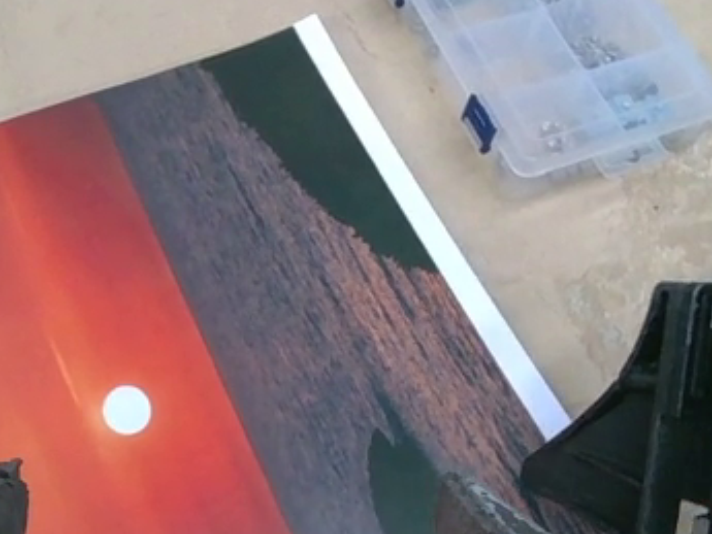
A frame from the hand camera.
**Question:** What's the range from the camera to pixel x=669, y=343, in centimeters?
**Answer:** 33.1 centimeters.

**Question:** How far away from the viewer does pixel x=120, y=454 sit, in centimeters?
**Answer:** 42.8 centimeters.

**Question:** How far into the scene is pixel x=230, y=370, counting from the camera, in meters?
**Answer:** 0.458 meters.

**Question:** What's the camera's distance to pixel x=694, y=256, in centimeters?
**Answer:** 52.8 centimeters.

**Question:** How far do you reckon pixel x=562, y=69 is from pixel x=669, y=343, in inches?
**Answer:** 9.7 inches.

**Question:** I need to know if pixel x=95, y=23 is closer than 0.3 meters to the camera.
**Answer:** No.

